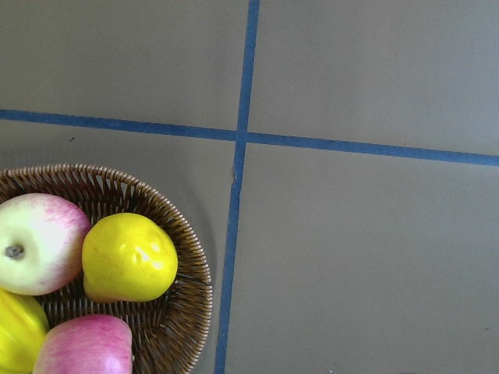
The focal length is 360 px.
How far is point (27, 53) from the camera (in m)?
0.34
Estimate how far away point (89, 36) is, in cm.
33.7
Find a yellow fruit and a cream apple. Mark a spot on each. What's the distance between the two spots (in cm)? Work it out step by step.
Yellow fruit: pixel (129, 255), depth ~ 26.8 cm
Cream apple: pixel (44, 229), depth ~ 26.7 cm
Difference in the image plane ~ 6.6 cm
Depth difference = 26.8 - 26.7 = 0.1 cm
Straight-line distance = sqrt(difference in the image plane**2 + depth difference**2) = sqrt(6.6**2 + 0.1**2) = 6.6 cm
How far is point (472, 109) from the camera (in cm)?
35.4
